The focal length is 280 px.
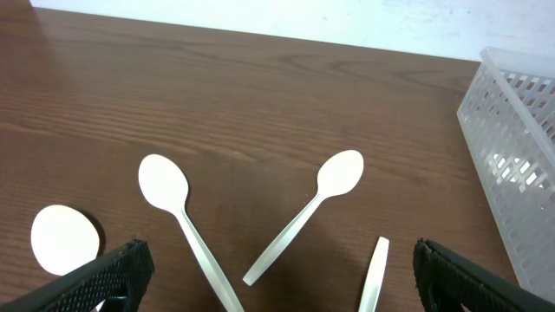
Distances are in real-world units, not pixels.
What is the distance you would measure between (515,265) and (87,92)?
19.23 inches

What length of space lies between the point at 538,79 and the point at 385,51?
25.2 centimetres

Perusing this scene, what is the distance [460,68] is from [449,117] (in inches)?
7.24

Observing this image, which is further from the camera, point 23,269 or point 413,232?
point 413,232

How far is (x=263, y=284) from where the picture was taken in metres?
0.20

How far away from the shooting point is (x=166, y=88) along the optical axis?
0.38 metres

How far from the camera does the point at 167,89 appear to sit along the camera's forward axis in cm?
38.0

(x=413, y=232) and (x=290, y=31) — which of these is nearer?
(x=413, y=232)

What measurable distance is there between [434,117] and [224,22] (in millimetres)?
410

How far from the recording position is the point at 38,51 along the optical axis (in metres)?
0.43

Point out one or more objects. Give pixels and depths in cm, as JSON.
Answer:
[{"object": "spoons", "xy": [341, 172], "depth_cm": 27.9}]

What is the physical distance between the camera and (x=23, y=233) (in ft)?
0.71

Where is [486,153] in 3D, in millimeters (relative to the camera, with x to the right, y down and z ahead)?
(220, -3, 298)

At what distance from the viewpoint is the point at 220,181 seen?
27.1 centimetres

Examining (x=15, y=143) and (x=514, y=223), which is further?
(x=15, y=143)

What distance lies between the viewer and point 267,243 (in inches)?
9.01

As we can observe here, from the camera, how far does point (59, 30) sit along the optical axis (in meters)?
0.49

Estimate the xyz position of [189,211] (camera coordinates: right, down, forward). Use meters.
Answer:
(-0.079, 0.048, 0.245)
